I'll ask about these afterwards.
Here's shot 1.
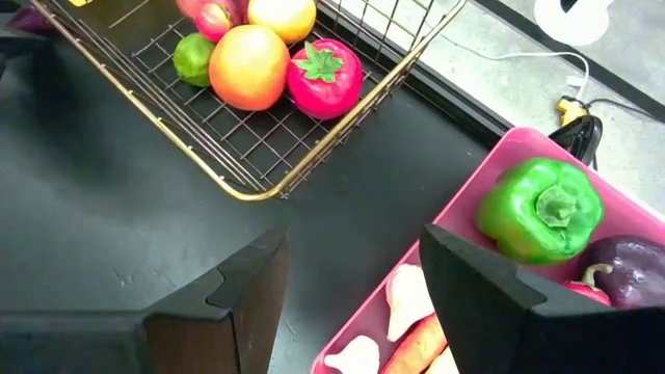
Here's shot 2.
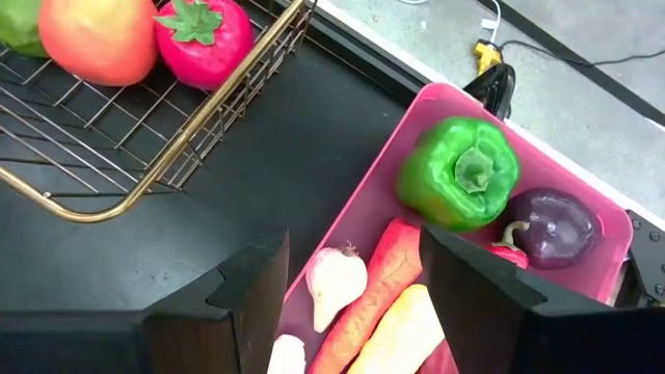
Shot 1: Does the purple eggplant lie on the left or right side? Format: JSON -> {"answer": "right"}
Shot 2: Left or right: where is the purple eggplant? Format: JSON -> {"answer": "right"}
